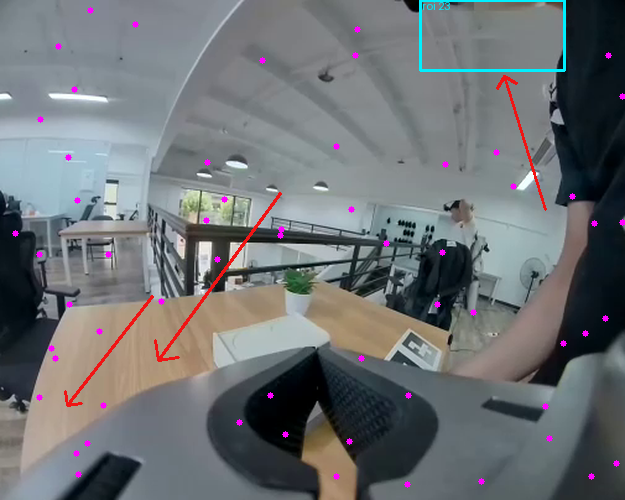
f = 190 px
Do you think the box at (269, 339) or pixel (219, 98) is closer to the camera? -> the box at (269, 339)
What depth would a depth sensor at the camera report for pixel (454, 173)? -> 13.8 ft
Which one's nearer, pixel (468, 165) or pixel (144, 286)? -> pixel (144, 286)
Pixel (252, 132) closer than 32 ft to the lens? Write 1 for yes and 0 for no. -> 1
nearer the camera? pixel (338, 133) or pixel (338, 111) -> pixel (338, 111)
